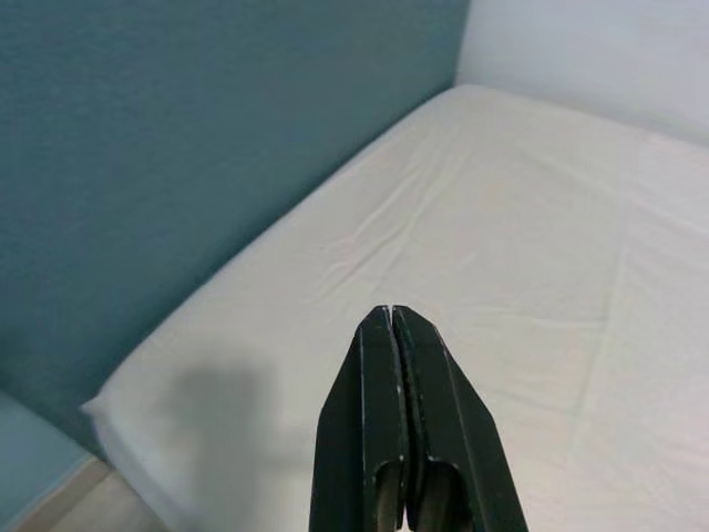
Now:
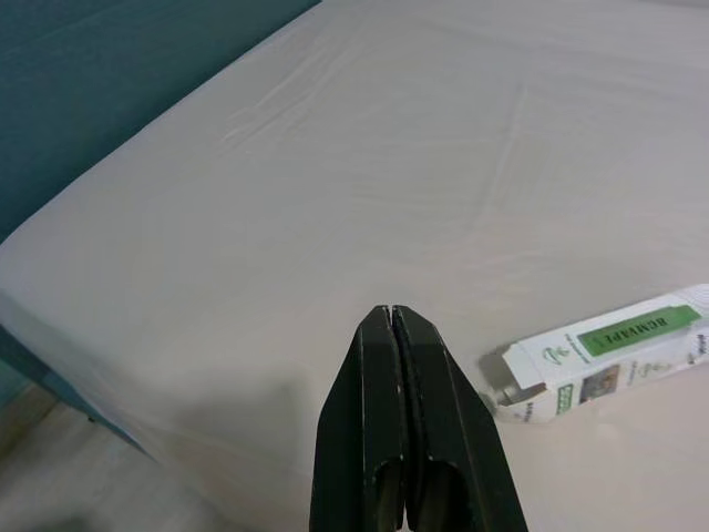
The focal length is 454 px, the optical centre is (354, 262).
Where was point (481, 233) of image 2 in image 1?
[578, 446]
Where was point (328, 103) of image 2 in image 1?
[425, 241]
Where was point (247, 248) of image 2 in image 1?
hidden
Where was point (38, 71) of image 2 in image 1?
[170, 201]
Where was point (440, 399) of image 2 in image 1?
on the gripper
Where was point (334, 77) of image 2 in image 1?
[429, 206]
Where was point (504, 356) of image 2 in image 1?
out of view
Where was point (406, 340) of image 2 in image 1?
on the gripper
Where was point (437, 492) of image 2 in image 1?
on the gripper
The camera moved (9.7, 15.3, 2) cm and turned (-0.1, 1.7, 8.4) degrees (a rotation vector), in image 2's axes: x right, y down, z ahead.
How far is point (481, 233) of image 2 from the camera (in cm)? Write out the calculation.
Match in image 1: (578, 446)
Lens distortion: small
With the camera's turn undone = (578, 446) rotated by (0.1, -1.7, -8.4) degrees = (585, 409)
Shift in y = 409 - 233 = 176 px
Pixels from centre = 409 - 262 = 147 px
Depth = (focal length × move down - pixels from centre × move ahead) / shift = (454 × 15.3 - 147 × 2) / 176 = (6946.2 - 294) / 176 = 6652.2 / 176 = 37.8 cm
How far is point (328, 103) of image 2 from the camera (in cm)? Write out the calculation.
Match in image 1: (425, 241)
Lens distortion: small
With the camera's turn undone = (425, 241) rotated by (0.1, -1.7, -8.4) degrees = (407, 231)
Shift in y = 231 - 103 = 128 px
Pixels from centre = 231 - 262 = -31 px
Depth = (focal length × move down - pixels from centre × move ahead) / shift = (454 × 15.3 - (-31) × 2) / 128 = (6946.2 - (-62)) / 128 = 7008.2 / 128 = 54.8 cm
